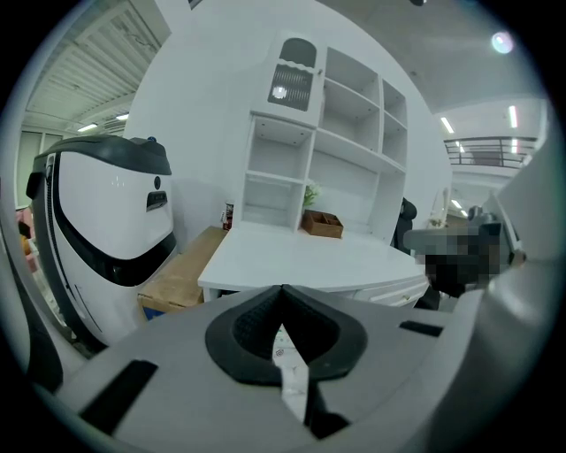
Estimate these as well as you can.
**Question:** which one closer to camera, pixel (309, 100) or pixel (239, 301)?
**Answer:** Pixel (239, 301)

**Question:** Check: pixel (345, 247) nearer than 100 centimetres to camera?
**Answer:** Yes

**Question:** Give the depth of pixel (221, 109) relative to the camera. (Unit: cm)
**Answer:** 61.3 centimetres

